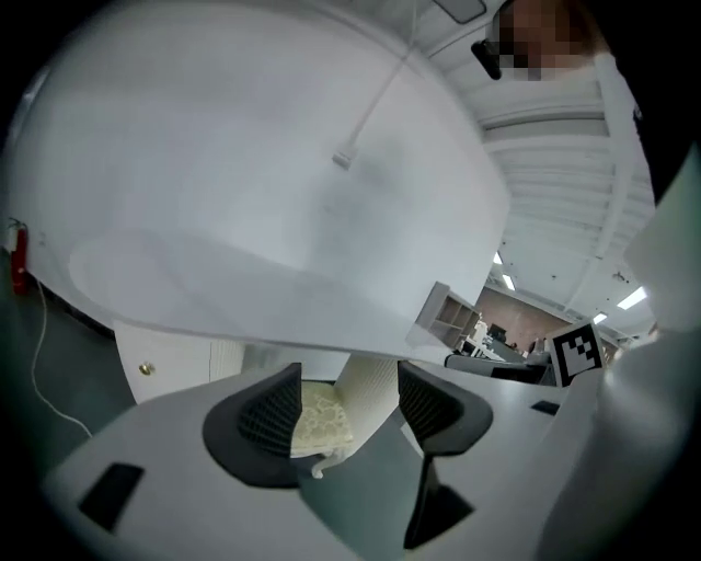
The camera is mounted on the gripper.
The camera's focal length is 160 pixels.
From the viewpoint of this shot, is the surface at 205,227 under 100 cm away? Return a boolean.
Answer: true
Work out how far the surface at 379,374 is from the camera's viewpoint. Give it in centimeters. Reply in plain English.
Answer: Its depth is about 52.7 cm.
Ranking the surface at 492,281 and the surface at 427,224 by distance from the camera, which comes out farther? Reply in plain English.
Answer: The surface at 492,281, by depth.
Work out how far the surface at 402,152 is from the camera's viewpoint. Give it in centimeters. Reply in plain English.
Answer: Roughly 77.6 cm.
What's the distance from my viewpoint to the surface at 238,207 (centimeters)? Reply in plain English.
Answer: The surface at 238,207 sits about 57.0 cm away.
Depth estimate for the surface at 329,379, please. Give it in centimeters. Reply in plain English.
Answer: About 113.6 cm from the camera.
